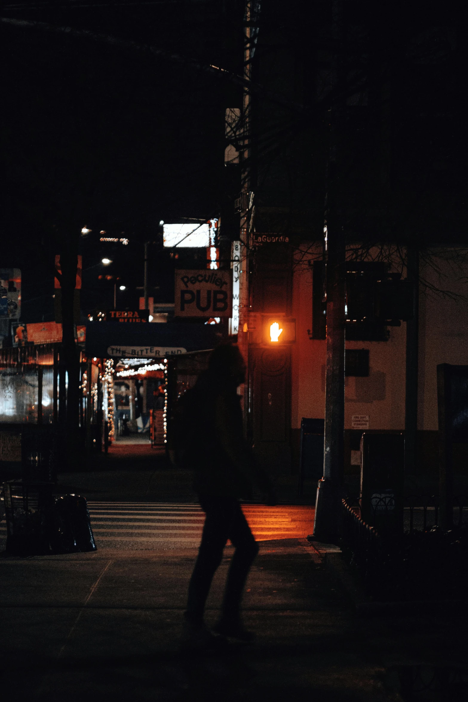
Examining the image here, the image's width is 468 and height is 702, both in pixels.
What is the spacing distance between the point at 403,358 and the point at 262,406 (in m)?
3.76

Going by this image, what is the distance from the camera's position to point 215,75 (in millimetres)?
9508

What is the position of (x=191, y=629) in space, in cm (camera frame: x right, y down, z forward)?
(-29, 194, 548)

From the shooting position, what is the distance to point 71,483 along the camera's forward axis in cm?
1797

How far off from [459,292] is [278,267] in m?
4.58

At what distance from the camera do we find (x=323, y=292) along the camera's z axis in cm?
1053

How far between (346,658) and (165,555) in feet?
13.0

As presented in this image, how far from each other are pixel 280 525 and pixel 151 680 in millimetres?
7497

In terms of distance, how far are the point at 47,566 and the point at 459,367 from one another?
15.1ft

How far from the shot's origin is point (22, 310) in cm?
6175

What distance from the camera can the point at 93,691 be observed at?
4.58 meters

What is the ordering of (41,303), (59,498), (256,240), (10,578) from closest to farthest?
(10,578), (59,498), (256,240), (41,303)

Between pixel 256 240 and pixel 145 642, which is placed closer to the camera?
pixel 145 642

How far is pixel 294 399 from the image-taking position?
20.0 m

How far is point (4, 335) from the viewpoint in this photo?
38906 millimetres

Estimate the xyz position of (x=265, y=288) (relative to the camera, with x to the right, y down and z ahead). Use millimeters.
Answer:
(778, -1559, 19766)

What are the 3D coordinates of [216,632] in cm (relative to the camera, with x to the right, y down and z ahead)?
(-12, 197, 553)

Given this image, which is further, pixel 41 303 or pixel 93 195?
pixel 41 303

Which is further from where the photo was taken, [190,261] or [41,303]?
[41,303]

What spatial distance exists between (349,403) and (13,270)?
13829 millimetres

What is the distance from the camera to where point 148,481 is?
61.0ft

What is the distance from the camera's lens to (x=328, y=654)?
5.29 meters

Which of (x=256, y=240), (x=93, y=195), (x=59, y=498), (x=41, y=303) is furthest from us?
(x=41, y=303)
